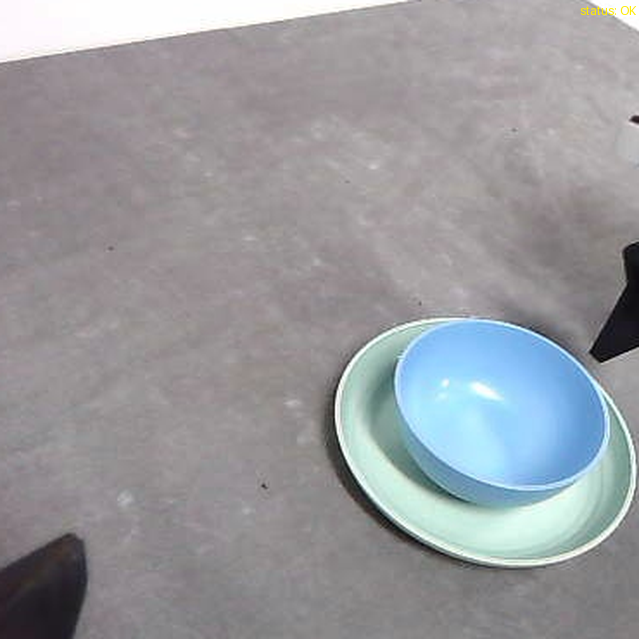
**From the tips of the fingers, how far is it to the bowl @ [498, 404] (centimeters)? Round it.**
approx 42 centimetres

